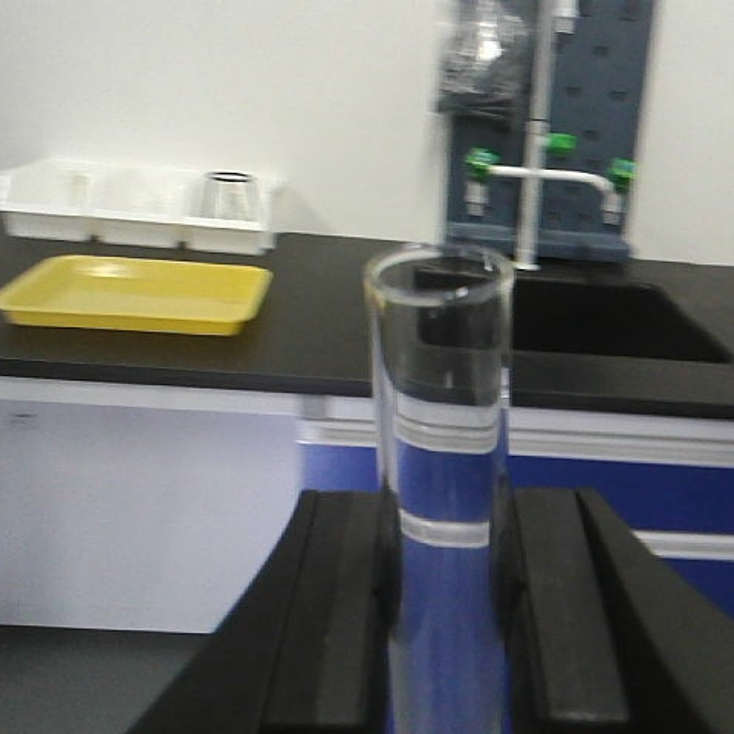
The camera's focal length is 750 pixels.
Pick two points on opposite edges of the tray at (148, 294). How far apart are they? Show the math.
True size ≈ 34.7 cm
Opposite edges: (2, 287), (261, 301)
Size in the image = sqrt((261 - 2)^2 + (301 - 287)^2) = 259 px
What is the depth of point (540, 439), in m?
1.003
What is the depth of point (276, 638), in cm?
8.6
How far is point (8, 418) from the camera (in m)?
1.233
